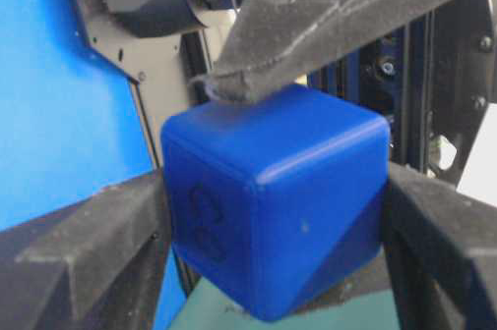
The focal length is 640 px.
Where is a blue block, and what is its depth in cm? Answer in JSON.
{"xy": [276, 181], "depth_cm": 12.1}
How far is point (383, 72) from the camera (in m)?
0.221
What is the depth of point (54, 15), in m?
0.499
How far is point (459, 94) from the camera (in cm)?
21.5
